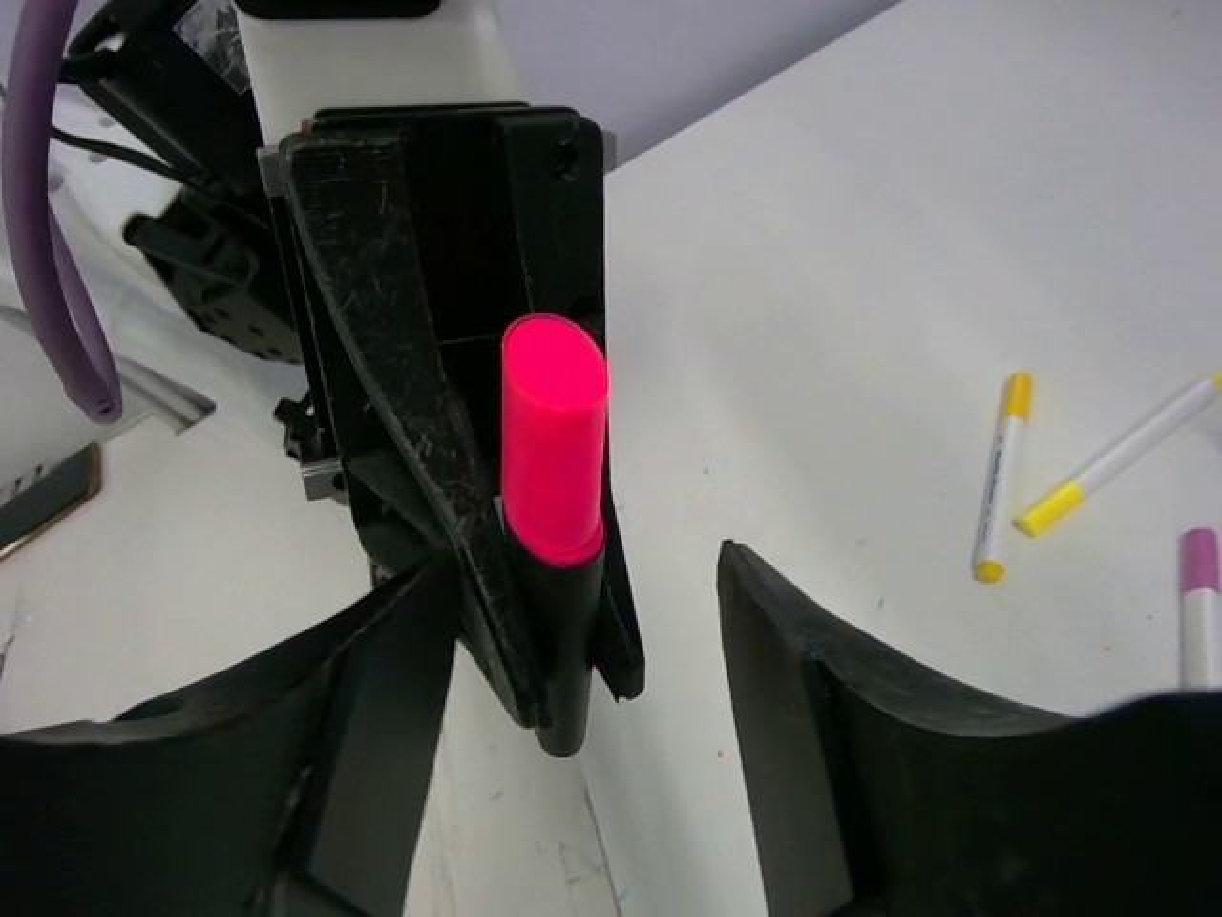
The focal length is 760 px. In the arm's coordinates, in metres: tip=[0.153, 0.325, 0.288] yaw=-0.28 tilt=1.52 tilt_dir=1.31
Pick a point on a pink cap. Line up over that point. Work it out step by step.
Pink cap: pixel (554, 367)
Where the gripper would land: (588, 562)
Offset right in the image: about 0.015 m, after correcting for the viewing angle (in raw pixels, the point is left of the landing spot)
Offset up in the image: about 0.004 m
Image right, in the arm's axes = (cos(yaw), sin(yaw)) = (cos(-0.28), sin(-0.28)) = (0.961, -0.276)
Image up, in the arm's axes = (-sin(yaw), cos(yaw)) = (0.276, 0.961)
Move = offset right * image right + offset up * image up = 0.015 * (0.961, -0.276) + 0.004 * (0.276, 0.961) = (0.016, 0.000) m
New position = tip + move = (0.153, 0.325) + (0.016, 0.000) = (0.169, 0.325) m
Distance to move = sqrt(0.016^2 + 0.000^2) = 0.016 m
Already lined up (within 0.02 m)? 0.016 < 0.02, so yes
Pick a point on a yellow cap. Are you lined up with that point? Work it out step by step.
Yellow cap: pixel (1037, 520)
Where the gripper would land: (588, 562)
Offset right in the image: about 0.130 m
Offset up in the image: about 0.126 m
Image right, in the arm's axes = (cos(yaw), sin(yaw)) = (cos(-0.28), sin(-0.28)) = (0.961, -0.276)
Image up, in the arm's axes = (-sin(yaw), cos(yaw)) = (0.276, 0.961)
Move = offset right * image right + offset up * image up = 0.130 * (0.961, -0.276) + 0.126 * (0.276, 0.961) = (0.160, 0.085) m
New position = tip + move = (0.153, 0.325) + (0.160, 0.085) = (0.313, 0.410) m
Distance to move = sqrt(0.160^2 + 0.085^2) = 0.181 m
Lined up (within 0.02 m)? 0.181 >= 0.02, so no
